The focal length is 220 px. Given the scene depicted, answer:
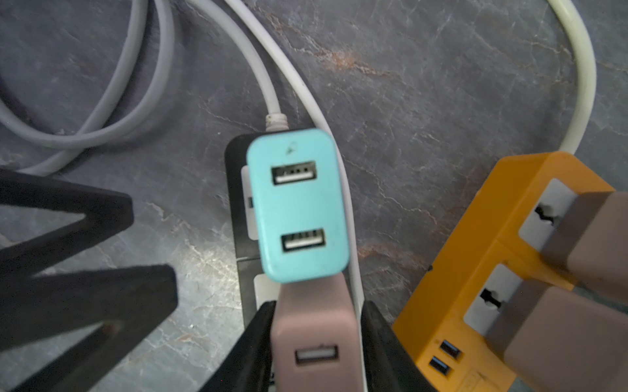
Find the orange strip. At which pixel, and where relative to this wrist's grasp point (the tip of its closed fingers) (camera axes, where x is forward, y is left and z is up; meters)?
[468,244], offset (0.031, -0.087, 0.021)

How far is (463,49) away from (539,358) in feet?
0.51

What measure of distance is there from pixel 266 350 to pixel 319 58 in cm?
14.4

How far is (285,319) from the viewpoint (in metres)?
0.06

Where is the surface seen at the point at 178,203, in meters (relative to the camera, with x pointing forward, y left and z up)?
(0.135, 0.085, -0.009)

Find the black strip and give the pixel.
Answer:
(236, 159)

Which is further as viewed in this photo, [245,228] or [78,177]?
[78,177]

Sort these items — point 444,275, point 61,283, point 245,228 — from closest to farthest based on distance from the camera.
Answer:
point 61,283 < point 245,228 < point 444,275

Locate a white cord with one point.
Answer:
(263, 76)

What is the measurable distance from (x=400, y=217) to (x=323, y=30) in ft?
0.39

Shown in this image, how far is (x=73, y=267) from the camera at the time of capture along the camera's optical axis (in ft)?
0.43

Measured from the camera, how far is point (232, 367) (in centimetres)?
6.2

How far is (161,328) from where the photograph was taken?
0.445 feet

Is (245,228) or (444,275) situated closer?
(245,228)

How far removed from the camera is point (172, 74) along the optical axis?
0.438 ft

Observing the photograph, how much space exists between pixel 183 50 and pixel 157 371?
18.5cm

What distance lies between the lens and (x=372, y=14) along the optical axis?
0.14m

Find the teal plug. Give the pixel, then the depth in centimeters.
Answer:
(298, 206), 6.2 centimeters

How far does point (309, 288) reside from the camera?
0.252ft

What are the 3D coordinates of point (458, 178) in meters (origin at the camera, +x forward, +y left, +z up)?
(0.142, -0.091, 0.006)

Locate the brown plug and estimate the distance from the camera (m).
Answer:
[314,339], 0.062 m

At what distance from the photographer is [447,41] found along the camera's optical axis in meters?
0.14
